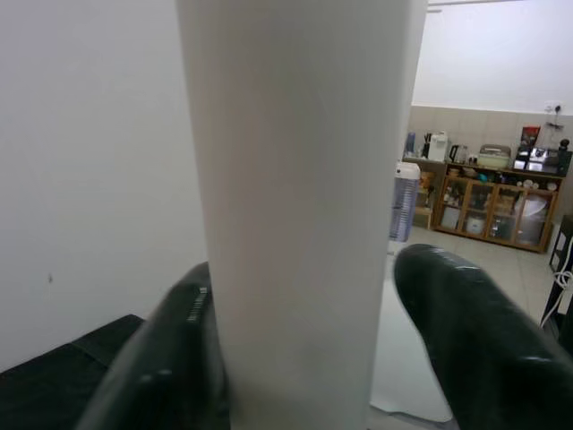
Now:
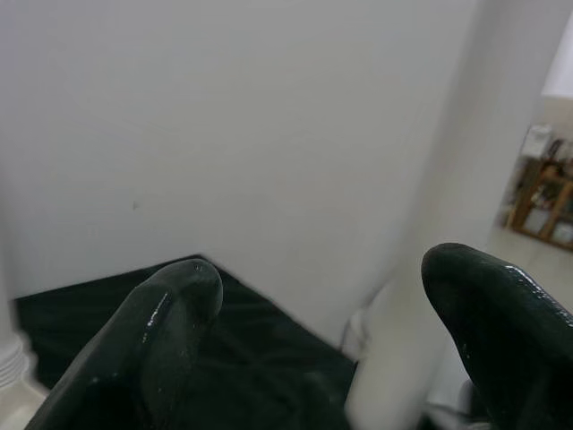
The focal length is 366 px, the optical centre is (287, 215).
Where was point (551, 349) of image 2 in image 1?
on the gripper
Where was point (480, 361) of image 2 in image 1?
on the gripper
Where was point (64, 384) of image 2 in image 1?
on the gripper
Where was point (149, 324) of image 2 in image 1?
on the gripper
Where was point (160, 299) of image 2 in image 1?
on the gripper
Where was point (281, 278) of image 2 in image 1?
hidden
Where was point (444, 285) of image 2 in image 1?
on the gripper
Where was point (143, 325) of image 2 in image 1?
on the gripper
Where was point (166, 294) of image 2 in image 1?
on the gripper
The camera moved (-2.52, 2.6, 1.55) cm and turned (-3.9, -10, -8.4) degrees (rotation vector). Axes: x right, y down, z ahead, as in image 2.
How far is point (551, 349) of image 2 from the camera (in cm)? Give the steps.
In image 1: it moves with the camera, so can't triangulate
Estimated depth ≈ 5.9 cm
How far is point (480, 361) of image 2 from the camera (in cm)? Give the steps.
In image 1: it moves with the camera, so can't triangulate
Estimated depth ≈ 7.5 cm
